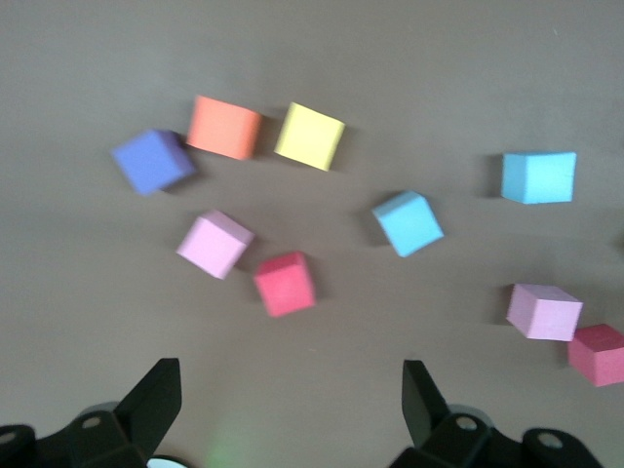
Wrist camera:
Prompt: In a left-right flipped copy of this picture, which side would the blue cube located at (408, 221) be on relative to the pink cube located at (215, 241), left or right?
Response: left

Prompt: Fill the blank with left or right so the sentence is correct for the camera view: 'The gripper is not to the ___ of the pink cube located at (215, 241).'
Response: left

